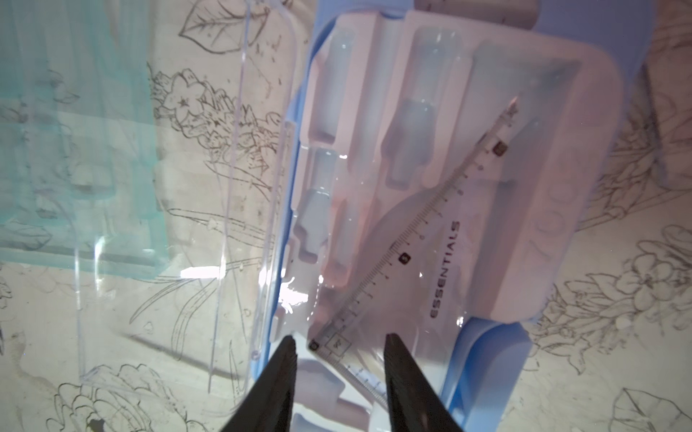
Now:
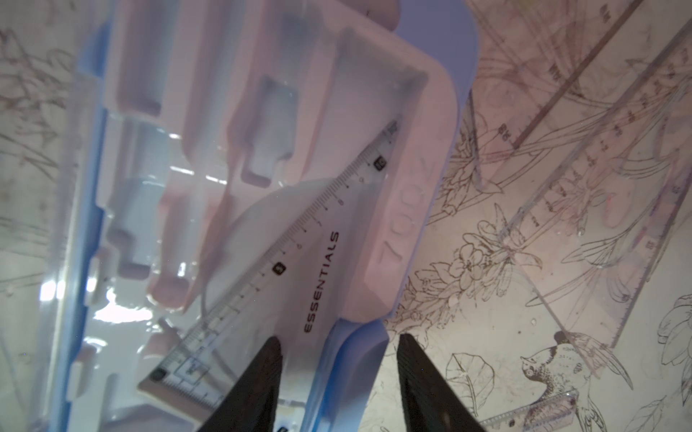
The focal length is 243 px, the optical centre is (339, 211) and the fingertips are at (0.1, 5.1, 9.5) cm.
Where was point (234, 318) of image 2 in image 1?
[368, 302]
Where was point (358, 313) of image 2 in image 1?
[497, 311]
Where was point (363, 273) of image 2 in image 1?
[504, 272]
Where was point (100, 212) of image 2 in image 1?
[291, 214]
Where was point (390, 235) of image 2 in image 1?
[536, 233]
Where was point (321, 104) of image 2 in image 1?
[457, 113]
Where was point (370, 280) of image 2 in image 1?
[512, 279]
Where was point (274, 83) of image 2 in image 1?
[411, 103]
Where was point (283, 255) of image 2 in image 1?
[407, 246]
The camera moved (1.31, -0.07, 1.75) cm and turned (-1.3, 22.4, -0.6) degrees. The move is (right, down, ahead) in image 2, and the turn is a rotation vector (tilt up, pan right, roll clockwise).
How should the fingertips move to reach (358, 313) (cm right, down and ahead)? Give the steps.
In image 1: (497, 311)
Lens distortion: small
With the camera's turn undone = (497, 311) rotated by (1.3, -22.4, 0.6) degrees = (383, 292)
Disparity in x = 383 - 358 = 25 px
Pixels from centre = 383 - 339 = 44 px
Depth = (focal length · move right - pixels from centre · move ahead) / disparity = (243 · 1.31 - 44 · 1.75) / 25 = (318.33 - 77) / 25 = 241.33 / 25 = 9.7 cm
Right of the camera ≈ 0.8 cm
Down from the camera ≈ 3.8 cm
From the fingertips = (right, down, depth) - fingertips = (0.8, 3.8, 9.7) - (0.1, 5.1, 9.5) = (0.7, -1.3, 0.2) cm
Is that point where the fingertips would close? maybe
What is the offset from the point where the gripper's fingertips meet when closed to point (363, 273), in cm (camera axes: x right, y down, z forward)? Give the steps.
In image 1: (504, 272)
Lens distortion: small
With the camera's turn undone = (504, 272) rotated by (1.3, -22.4, 0.6) degrees = (389, 258)
Disparity in x = 389 - 363 = 26 px
Pixels from centre = 389 - 339 = 50 px
Depth = (focal length · move right - pixels from centre · move ahead) / disparity = (243 · 1.31 - 50 · 1.75) / 26 = (318.33 - 87.5) / 26 = 230.83 / 26 = 8.9 cm
Right of the camera ≈ 0.9 cm
Down from the camera ≈ 2.1 cm
From the fingertips = (right, down, depth) - fingertips = (0.9, 2.1, 8.9) - (0.1, 5.1, 9.5) = (0.8, -3.0, -0.6) cm
Is that point where the fingertips would close? no
